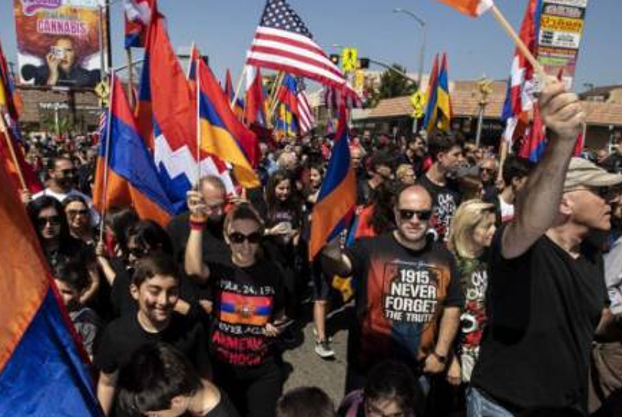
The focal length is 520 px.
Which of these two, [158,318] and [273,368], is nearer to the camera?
[158,318]

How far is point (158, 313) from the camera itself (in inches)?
99.2

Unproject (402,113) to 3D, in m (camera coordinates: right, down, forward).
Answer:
(6.27, -6.53, 37.88)

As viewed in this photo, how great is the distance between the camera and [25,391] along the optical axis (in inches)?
48.3

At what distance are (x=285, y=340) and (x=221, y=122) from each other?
2394mm

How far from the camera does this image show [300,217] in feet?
18.9

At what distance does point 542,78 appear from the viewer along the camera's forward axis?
1563mm

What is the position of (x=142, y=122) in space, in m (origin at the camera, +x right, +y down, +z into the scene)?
(-1.57, -0.79, 4.84)

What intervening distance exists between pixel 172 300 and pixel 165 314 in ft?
0.27

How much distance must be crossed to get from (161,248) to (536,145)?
5194mm

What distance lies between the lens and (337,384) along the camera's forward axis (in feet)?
15.3

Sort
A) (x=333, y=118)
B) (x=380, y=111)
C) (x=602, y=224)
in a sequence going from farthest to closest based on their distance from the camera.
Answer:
1. (x=380, y=111)
2. (x=333, y=118)
3. (x=602, y=224)

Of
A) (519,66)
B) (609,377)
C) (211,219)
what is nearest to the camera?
(609,377)

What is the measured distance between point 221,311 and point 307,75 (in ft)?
9.04

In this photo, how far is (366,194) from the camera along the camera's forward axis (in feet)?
24.0

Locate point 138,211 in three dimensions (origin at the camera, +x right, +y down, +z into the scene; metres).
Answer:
(-1.39, 0.03, 4.12)

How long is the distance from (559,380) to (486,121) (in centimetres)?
3763

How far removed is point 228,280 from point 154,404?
138cm

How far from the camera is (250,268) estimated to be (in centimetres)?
323

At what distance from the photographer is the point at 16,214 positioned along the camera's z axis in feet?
4.29

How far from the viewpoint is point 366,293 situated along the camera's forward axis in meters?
3.13

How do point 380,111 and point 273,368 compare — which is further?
point 380,111

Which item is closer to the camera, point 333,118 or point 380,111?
point 333,118
